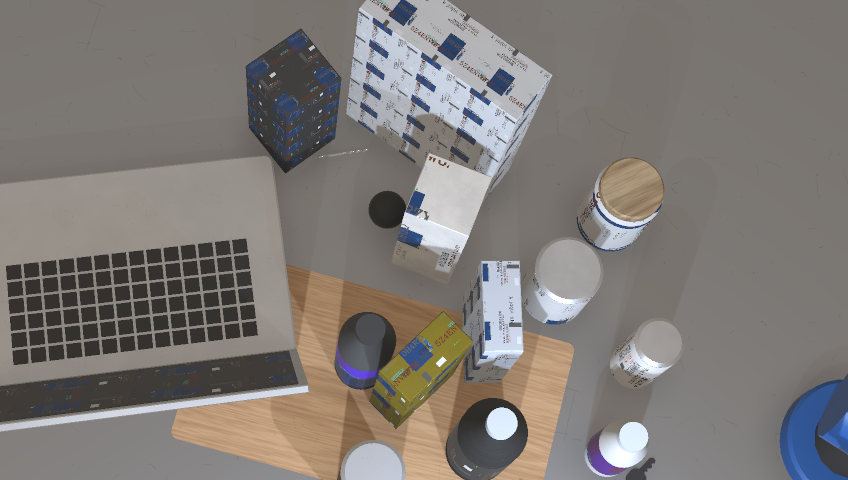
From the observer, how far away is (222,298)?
1.69m

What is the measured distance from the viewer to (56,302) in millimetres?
1668

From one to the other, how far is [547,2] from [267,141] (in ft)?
1.26

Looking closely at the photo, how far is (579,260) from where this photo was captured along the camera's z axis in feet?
5.36

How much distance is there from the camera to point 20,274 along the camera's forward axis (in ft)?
5.49

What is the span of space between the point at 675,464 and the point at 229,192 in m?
0.58

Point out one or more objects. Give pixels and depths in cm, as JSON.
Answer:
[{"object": "can", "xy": [561, 280], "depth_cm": 162.6}, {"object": "box", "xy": [442, 85], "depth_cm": 151.5}]

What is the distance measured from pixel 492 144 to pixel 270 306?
1.053 feet

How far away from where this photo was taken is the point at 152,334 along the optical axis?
1.67 meters

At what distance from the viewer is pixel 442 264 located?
65.26 inches

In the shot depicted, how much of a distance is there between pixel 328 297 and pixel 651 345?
1.201 feet

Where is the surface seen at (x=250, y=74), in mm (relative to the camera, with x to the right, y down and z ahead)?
(-179, -171, 1580)

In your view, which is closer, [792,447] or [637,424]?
[637,424]

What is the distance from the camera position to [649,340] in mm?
1592

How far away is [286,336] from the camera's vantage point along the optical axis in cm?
168.2

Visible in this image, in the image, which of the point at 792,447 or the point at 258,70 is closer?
the point at 258,70

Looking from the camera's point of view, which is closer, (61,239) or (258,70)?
(258,70)

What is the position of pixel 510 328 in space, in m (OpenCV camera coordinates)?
(0.087, 0.089, 1.538)
